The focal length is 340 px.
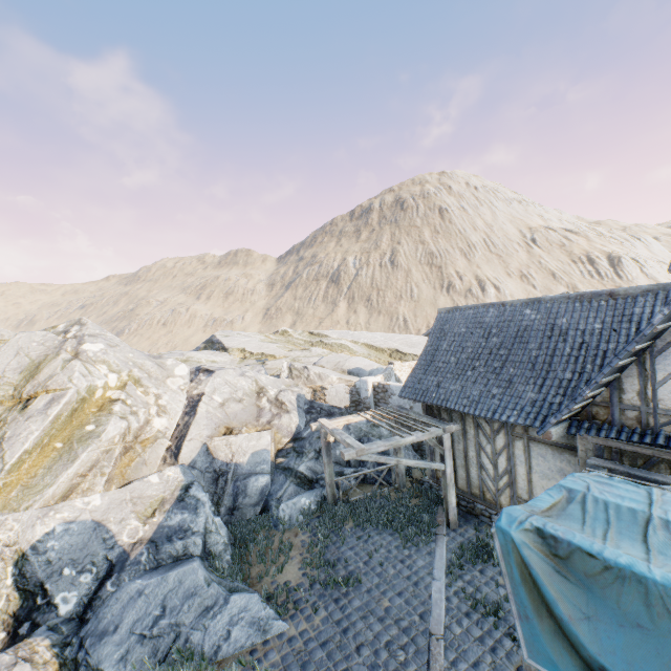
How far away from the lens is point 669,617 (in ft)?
11.8

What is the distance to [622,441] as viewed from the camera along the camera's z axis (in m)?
6.66

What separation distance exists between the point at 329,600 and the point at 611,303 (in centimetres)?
993

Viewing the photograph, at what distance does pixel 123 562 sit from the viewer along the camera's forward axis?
8.31 meters

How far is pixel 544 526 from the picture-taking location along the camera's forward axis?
15.6ft

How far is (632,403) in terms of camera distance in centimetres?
664

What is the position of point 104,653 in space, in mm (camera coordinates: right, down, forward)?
(-4546, 6257, 6598)

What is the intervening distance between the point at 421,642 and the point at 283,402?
35.3ft

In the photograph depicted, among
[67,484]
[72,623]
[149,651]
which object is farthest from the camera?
[67,484]

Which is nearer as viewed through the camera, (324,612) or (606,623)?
(606,623)

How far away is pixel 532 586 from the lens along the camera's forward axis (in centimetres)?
469

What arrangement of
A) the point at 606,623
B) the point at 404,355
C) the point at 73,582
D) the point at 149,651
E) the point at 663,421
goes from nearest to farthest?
1. the point at 606,623
2. the point at 663,421
3. the point at 149,651
4. the point at 73,582
5. the point at 404,355

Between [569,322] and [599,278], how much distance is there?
66023 mm

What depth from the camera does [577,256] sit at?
65.8 meters

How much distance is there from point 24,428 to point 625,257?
8272 cm

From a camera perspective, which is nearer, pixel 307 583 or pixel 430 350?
pixel 307 583

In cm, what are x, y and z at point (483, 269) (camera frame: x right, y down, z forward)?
(2943, -1300, 6656)

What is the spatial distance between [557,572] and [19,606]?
35.7 ft

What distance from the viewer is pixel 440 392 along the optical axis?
35.6 feet

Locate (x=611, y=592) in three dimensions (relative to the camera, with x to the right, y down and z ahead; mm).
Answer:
(3319, 3093, 4031)

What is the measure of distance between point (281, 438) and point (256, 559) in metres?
5.66

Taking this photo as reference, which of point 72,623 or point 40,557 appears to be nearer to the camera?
point 72,623

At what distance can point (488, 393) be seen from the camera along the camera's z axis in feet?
31.5
